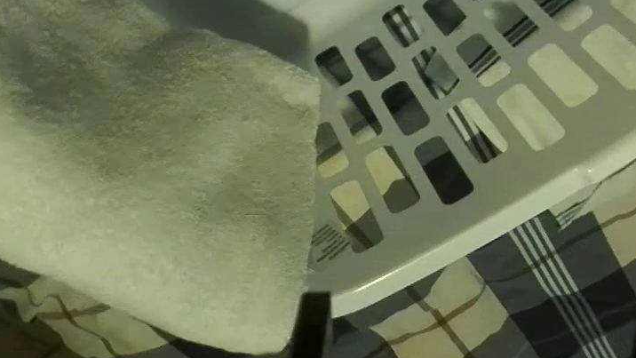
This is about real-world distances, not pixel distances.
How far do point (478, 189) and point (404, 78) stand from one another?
0.121 m

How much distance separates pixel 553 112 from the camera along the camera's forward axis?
1.332 ft

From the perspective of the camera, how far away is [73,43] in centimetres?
33.7

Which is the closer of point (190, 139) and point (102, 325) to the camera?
point (190, 139)

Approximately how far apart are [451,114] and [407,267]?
124 mm

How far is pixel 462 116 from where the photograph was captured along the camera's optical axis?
0.451 meters

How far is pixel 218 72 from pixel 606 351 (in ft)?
2.335

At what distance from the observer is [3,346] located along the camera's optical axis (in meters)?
1.511

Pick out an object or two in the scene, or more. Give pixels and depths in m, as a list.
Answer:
- white slotted basket [587,177]: 0.383 m

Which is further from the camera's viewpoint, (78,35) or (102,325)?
(102,325)

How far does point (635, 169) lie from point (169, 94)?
0.538 metres

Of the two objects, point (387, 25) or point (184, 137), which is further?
point (387, 25)

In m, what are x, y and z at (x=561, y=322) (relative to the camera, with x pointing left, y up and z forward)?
(-0.315, -0.185, 0.808)

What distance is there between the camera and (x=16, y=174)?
0.289 meters

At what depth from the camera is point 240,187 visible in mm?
360

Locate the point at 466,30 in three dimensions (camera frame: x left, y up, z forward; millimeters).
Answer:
(-109, 108, 481)

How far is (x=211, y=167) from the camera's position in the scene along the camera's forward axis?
1.154 ft

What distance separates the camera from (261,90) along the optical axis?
1.364ft
